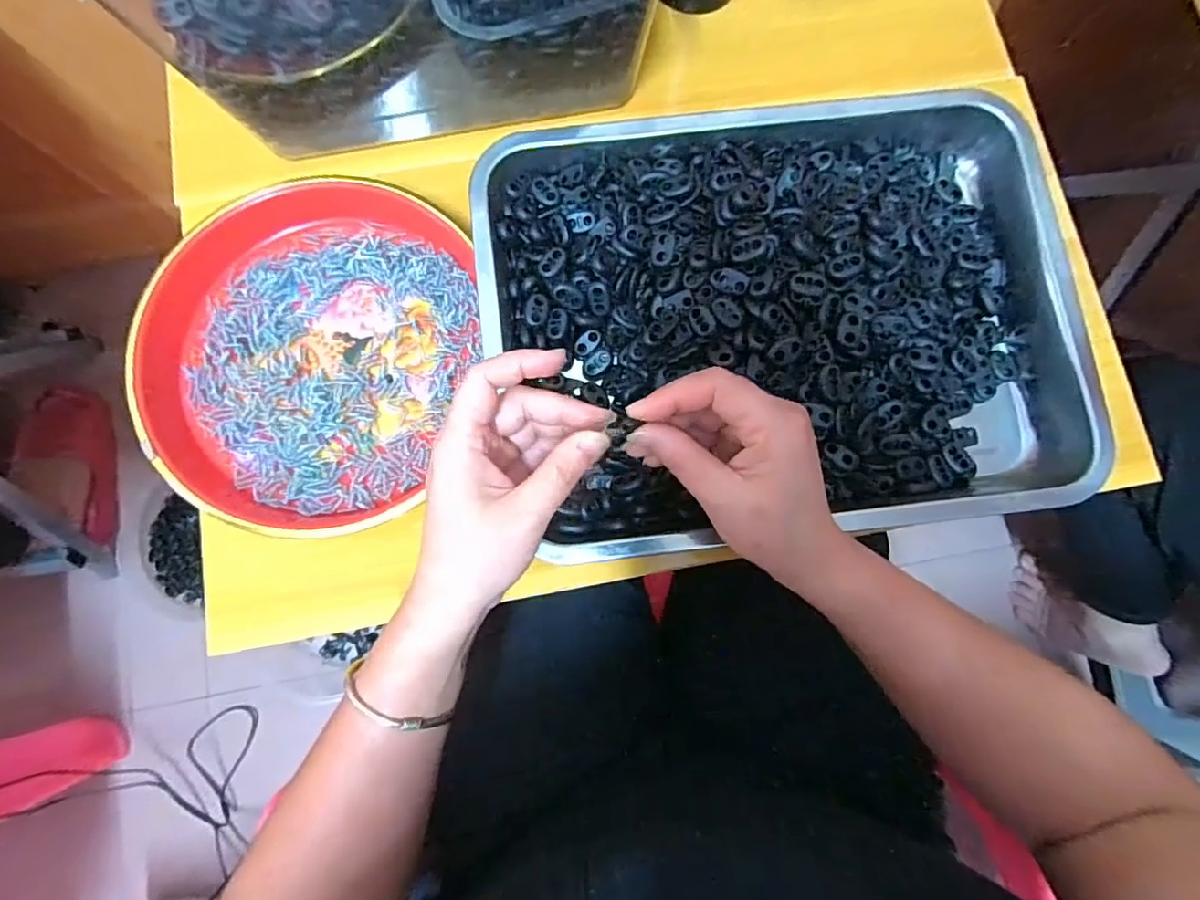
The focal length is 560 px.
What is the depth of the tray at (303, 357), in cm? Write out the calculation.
Edges: (309, 179), (309, 538)
Physical span ≈ 22.6 cm
Apparent span = 538 - 179 = 359 px
Depth = focal length * physical span / apparent span = 560 * 22.6 / 359 = 35.3 cm
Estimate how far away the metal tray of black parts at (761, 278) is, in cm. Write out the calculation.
Edges: (485, 351), (1070, 286)
Physical span ≈ 36.3 cm
Apparent span = sqrt((1070 - 485)^2 + (351 - 286)^2) = 589 px
Depth = focal length * physical span / apparent span = 560 * 36.3 / 589 = 34.5 cm
